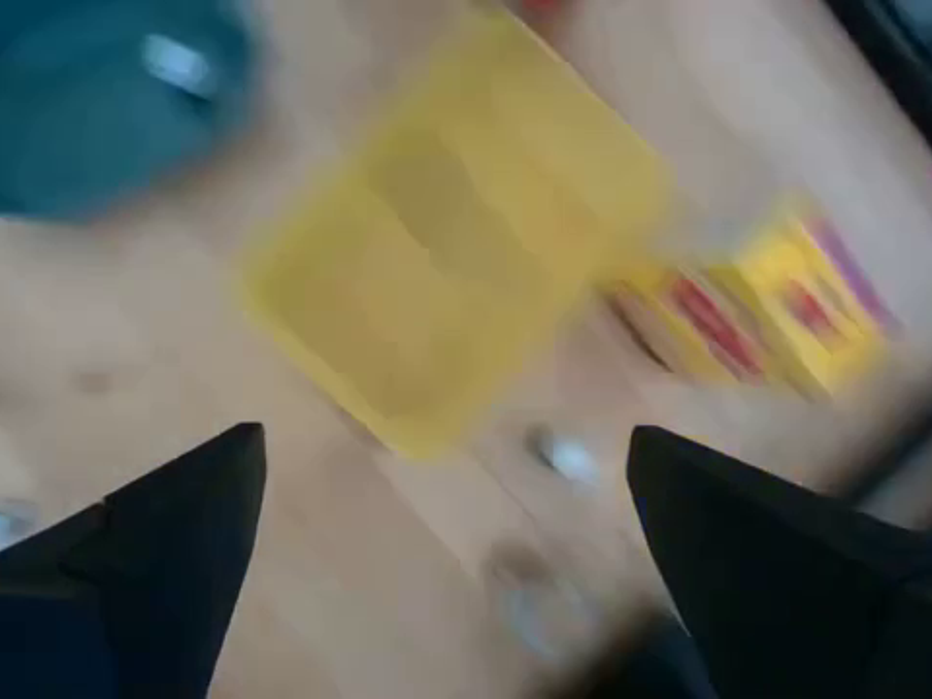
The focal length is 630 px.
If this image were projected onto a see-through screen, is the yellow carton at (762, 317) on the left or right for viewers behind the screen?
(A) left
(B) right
A
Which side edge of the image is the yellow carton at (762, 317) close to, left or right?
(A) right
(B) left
A
